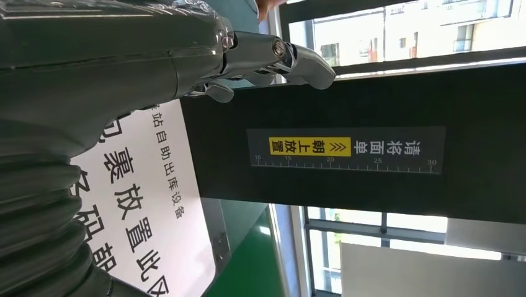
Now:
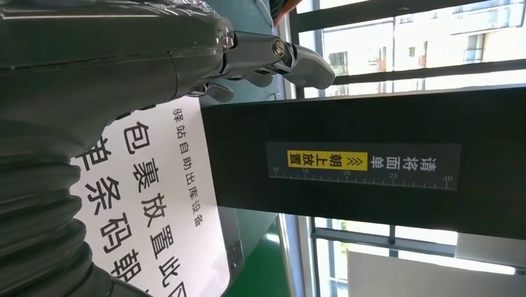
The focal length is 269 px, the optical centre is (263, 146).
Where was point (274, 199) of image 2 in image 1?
[258, 189]
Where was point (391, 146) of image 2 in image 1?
[375, 130]
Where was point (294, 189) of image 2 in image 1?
[277, 177]
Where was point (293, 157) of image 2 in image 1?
[275, 144]
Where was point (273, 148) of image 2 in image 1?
[254, 135]
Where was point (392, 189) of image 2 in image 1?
[377, 175]
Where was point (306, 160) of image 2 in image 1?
[288, 147]
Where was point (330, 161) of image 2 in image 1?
[313, 147]
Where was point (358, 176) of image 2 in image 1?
[342, 162]
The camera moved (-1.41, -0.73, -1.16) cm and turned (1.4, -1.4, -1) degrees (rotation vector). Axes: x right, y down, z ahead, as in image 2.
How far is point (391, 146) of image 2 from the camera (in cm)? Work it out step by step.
Match in image 1: (375, 130)
Lens distortion: small
With the camera's turn undone = (375, 130) rotated by (-1.4, 1.4, 1) degrees = (383, 138)
Shift in x = 383 − 391 = -8 px, too small to triangulate
Depth ≈ 26.3 cm
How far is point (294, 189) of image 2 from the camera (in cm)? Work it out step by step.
Match in image 1: (277, 177)
Lens distortion: small
With the camera's turn undone = (277, 177) rotated by (-1.4, 1.4, 1) degrees = (283, 184)
Shift in x = 283 − 294 = -11 px
Pixels from centre = 283 − 263 = 20 px
Depth = (focal length × move right − pixels from centre × move ahead) / shift = (269 × (-1.41) − 20 × (-1.16)) / (-11) = (-379.29 − (-23.2)) / (-11) = -356.09 / (-11) = 32.4 cm
